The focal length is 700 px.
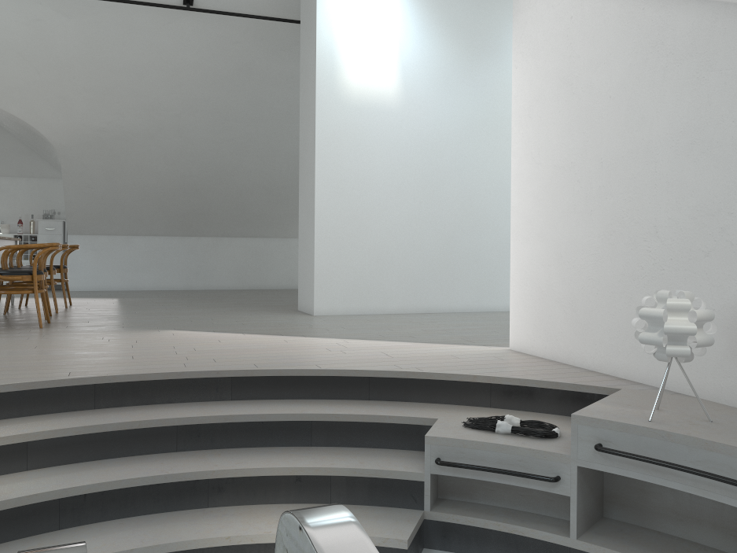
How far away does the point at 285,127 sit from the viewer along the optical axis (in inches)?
399

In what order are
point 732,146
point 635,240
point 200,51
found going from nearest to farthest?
1. point 732,146
2. point 635,240
3. point 200,51

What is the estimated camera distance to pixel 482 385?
3846 mm

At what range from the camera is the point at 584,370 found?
406cm

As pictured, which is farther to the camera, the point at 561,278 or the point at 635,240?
the point at 561,278

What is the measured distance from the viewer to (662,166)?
350 cm

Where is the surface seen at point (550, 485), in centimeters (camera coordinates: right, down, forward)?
(78, 89, 301)

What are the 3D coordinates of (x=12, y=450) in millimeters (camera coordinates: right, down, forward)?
(-1614, 787, 3173)

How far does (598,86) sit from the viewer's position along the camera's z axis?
156 inches

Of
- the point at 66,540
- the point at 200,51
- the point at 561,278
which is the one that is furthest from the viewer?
the point at 200,51

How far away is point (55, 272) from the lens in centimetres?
742

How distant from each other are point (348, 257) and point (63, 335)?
3017mm

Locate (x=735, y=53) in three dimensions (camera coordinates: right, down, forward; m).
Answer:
(1.63, -0.99, 3.08)

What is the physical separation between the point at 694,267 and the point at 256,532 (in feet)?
7.66

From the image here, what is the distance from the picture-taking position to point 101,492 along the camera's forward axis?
121 inches

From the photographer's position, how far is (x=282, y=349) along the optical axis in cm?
477

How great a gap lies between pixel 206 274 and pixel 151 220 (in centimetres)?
133

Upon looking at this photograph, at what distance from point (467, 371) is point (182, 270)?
871cm

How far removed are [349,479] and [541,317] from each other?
72.7 inches

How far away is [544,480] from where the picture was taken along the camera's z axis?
9.74 ft

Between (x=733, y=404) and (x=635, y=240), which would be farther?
(x=635, y=240)

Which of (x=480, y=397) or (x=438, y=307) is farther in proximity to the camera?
(x=438, y=307)

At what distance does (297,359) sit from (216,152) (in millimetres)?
6663
